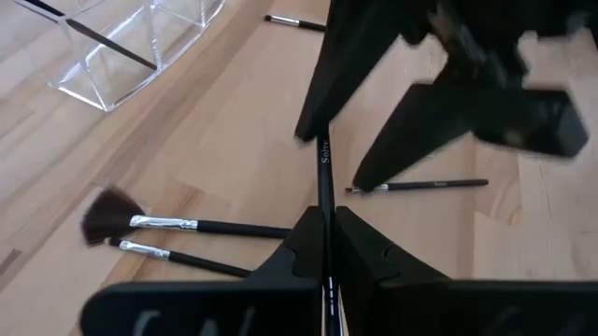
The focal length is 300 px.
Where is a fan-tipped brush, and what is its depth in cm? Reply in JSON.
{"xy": [111, 214], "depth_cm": 19.2}
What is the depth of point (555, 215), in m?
0.278
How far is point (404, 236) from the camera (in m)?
0.234
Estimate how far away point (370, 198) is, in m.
0.243
